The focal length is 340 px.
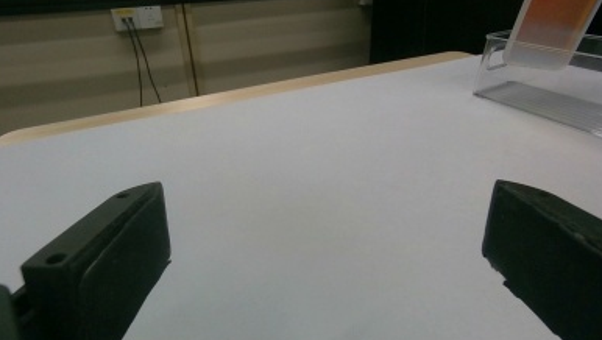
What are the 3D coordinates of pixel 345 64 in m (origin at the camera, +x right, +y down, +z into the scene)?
(0.242, -0.577, 1.869)

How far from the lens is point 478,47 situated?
1145 millimetres

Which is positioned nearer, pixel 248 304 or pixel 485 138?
pixel 248 304

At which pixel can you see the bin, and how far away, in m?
(552, 88), 0.370 m

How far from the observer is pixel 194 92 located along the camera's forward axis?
4.860 feet

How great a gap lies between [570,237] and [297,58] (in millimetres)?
1717

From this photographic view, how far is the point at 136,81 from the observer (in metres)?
1.315

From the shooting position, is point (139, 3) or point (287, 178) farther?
point (139, 3)

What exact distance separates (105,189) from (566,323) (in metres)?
0.290

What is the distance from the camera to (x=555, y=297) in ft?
0.241

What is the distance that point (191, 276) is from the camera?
0.197m

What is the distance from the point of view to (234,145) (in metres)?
0.329

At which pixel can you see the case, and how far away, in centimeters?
(557, 25), 39.6 centimeters

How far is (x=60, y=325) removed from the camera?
5.7 cm

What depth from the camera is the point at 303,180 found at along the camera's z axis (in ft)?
0.922

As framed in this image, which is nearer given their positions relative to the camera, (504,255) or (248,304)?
(504,255)

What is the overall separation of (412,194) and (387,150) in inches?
2.71

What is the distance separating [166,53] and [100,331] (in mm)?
1465

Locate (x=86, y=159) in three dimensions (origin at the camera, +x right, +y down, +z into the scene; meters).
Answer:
(-0.197, -0.009, 0.304)
